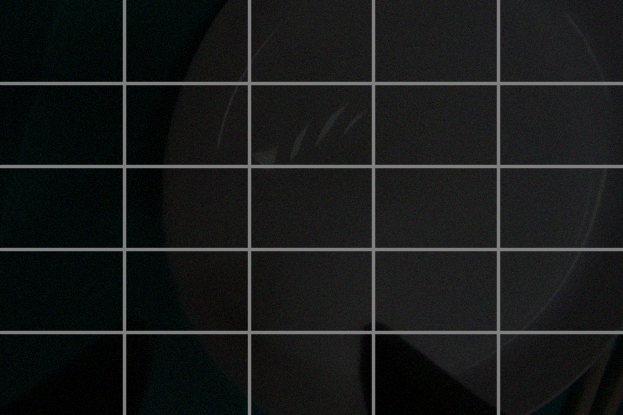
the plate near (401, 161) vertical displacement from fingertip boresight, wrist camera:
2.2 cm up.
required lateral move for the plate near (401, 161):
Right.
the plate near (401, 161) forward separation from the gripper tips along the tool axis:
6.2 cm.
